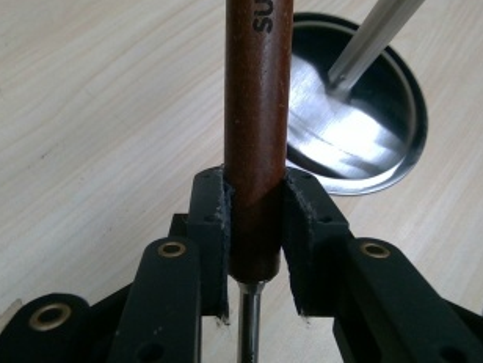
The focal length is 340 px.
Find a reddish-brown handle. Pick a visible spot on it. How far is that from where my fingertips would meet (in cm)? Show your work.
Where the fingertips would meet: pixel (251, 197), depth: about 11.4 cm
Reddish-brown handle: pixel (257, 40), depth: about 7.6 cm
Forward = object depth - fingertip depth = 7.6 - 11.4 = -3.8 cm
Right of the fingertips: about -0.2 cm
Down from the fingertips: about -3.7 cm
Distance = sqrt(forward^2 + right^2 + down^2) = sqrt((-3.8)^2 + (-0.2)^2 + (-3.7)^2) = 5.3 cm
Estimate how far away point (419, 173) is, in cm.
23.2
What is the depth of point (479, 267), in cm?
21.4
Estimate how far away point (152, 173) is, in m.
0.204
